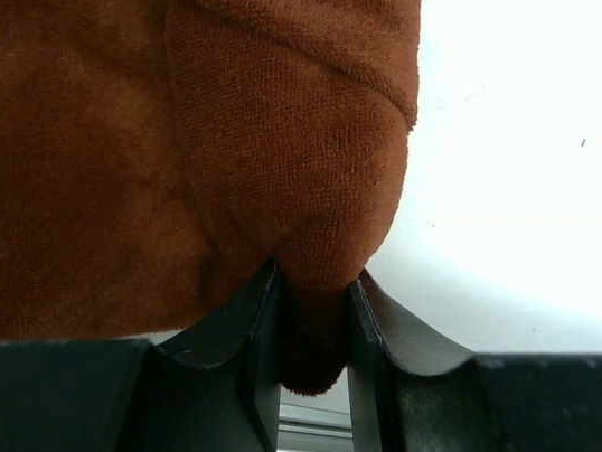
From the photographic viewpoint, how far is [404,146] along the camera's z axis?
0.132 m

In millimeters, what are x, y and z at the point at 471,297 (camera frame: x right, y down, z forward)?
(84, 35, 215)

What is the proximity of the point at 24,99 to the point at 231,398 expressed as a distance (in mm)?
145

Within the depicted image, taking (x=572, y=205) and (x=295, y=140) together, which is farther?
(x=572, y=205)

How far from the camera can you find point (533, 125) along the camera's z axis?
20.6 cm

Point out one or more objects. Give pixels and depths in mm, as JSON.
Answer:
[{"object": "orange towel", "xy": [109, 109], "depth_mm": 154}]

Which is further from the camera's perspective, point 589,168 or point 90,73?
point 589,168

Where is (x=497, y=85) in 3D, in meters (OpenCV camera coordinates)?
(0.091, -0.065, 0.198)

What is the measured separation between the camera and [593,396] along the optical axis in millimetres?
31

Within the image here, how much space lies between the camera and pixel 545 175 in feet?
0.699

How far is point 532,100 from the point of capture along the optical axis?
0.204 meters

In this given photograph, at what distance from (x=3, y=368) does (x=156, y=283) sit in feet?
0.412

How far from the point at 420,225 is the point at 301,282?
0.320 feet

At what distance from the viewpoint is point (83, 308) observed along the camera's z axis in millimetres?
157

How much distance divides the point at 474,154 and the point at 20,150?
0.185m

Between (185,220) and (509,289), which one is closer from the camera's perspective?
(185,220)

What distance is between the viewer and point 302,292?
4.78 inches

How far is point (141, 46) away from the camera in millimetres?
150
